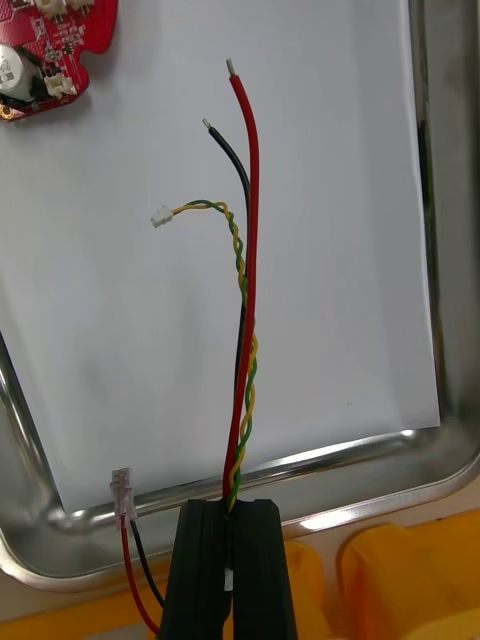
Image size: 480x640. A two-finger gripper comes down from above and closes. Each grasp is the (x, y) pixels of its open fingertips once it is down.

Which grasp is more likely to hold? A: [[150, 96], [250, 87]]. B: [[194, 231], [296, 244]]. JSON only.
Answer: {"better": "B", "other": "slips"}

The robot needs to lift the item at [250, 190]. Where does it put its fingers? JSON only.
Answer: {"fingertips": [[215, 231], [275, 235]]}

